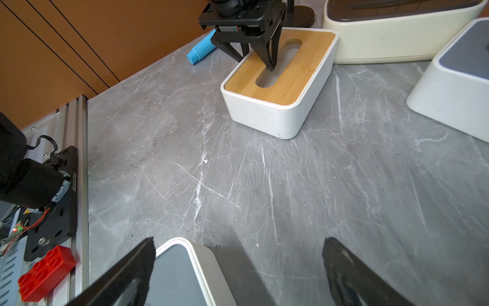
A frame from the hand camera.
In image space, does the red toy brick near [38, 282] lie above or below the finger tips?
The red toy brick near [38, 282] appears below the finger tips in the image.
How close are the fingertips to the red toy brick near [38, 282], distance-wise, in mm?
Around 292 mm to the red toy brick near [38, 282].
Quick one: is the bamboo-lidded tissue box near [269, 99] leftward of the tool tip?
no
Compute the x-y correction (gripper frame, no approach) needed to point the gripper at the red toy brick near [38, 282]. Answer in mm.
In the gripper frame, pointing the fingers straight at the red toy brick near [38, 282] calls for a shift of 248 mm left and 143 mm down.
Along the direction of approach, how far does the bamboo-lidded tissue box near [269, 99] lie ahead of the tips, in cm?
17.4 cm or so.
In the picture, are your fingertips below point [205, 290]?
No.
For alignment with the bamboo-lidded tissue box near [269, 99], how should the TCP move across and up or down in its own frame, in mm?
To center the bamboo-lidded tissue box near [269, 99] on the tool axis, the gripper moves 38 mm right and 41 mm up.
